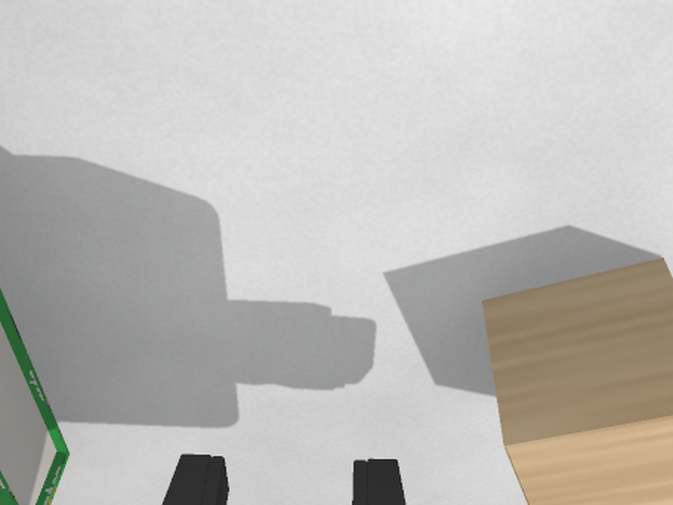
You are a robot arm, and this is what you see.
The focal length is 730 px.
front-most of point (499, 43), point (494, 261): point (499, 43)
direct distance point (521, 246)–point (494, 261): 5 mm
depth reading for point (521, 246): 118 mm
